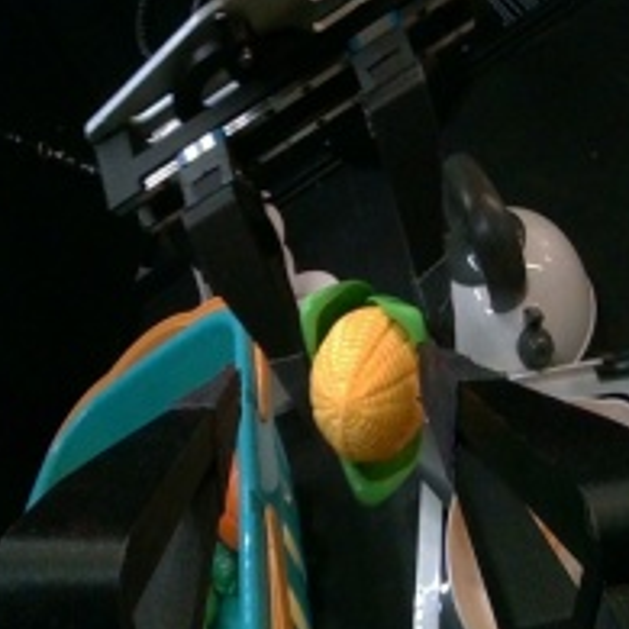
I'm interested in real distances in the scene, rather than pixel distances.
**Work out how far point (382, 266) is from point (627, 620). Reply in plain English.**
My estimate is 18.3 in.

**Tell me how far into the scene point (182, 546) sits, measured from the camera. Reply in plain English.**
I'd say 4.4 in.

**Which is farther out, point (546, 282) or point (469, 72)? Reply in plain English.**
The more distant is point (469, 72).

